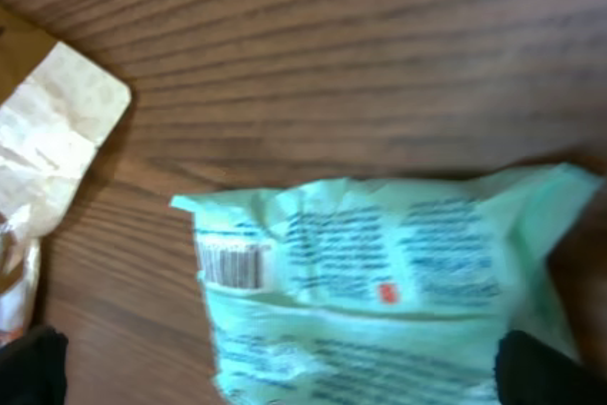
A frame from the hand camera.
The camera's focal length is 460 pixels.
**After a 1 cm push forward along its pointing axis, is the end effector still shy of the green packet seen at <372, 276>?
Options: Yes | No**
Yes

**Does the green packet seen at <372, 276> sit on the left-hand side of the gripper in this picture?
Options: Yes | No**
No

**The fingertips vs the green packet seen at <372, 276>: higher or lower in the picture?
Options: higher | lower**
lower

